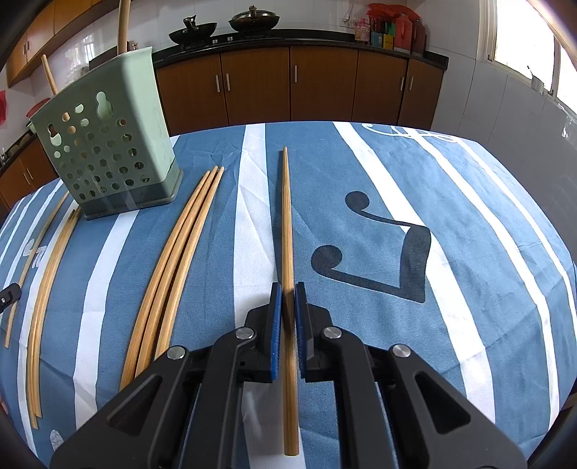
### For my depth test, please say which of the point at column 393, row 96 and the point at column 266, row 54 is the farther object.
point at column 393, row 96

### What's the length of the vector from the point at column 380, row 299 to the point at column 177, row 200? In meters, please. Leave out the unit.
0.182

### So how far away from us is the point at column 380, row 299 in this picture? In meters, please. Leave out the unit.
0.123

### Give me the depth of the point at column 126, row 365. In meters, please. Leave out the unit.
0.086

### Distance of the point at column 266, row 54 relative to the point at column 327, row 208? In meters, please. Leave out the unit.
1.167

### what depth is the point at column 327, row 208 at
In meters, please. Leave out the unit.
0.174

